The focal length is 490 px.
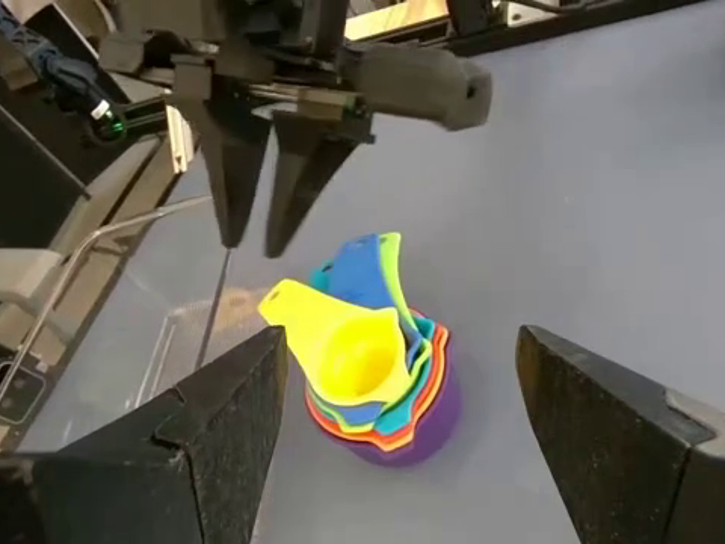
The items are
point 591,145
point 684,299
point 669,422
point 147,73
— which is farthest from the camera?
point 591,145

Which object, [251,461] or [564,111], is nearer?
[251,461]

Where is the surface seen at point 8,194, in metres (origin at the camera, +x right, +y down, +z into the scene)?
(-2.107, -0.463, 2.915)

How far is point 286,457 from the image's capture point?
31.9cm

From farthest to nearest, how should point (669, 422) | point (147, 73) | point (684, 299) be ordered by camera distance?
point (684, 299) → point (147, 73) → point (669, 422)

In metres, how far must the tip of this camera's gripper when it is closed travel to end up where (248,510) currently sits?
0.046

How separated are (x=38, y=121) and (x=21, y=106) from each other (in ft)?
0.402

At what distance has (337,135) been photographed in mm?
214

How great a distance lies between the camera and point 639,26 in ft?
1.541

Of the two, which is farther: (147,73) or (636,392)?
(147,73)

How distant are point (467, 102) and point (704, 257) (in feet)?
0.658

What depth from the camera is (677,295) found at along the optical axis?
0.939ft

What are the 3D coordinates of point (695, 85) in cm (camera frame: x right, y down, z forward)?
(26.8, -15.0, 38.9)

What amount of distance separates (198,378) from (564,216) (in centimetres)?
33.3

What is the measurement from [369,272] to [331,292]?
2.8cm

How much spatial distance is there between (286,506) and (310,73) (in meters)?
0.244

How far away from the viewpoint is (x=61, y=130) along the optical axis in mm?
3241

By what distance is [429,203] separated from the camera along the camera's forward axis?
423 mm

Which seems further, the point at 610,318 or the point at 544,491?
the point at 610,318

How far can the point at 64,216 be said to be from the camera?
10.701 feet

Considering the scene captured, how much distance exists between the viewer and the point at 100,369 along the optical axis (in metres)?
0.448

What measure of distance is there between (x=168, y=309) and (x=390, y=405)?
0.306 m

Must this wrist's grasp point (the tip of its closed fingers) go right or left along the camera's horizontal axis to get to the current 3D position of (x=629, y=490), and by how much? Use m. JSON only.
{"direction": "right", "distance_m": 0.028}

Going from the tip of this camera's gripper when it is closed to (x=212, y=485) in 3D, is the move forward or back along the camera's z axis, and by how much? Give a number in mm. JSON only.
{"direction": "back", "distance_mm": 43}

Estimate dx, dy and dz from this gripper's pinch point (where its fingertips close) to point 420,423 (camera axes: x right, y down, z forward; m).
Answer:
(0.017, 0.056, 0.132)

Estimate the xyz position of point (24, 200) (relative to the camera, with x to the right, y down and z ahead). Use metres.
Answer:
(-2.077, -0.441, 3.016)

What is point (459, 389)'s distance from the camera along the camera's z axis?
0.295 m
